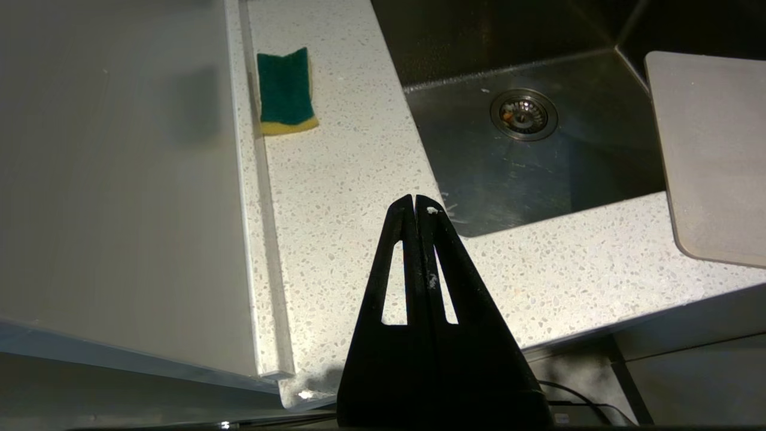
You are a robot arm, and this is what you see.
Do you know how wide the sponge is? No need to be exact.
About 5cm
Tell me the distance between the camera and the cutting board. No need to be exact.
About 40cm
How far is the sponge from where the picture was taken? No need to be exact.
About 40cm
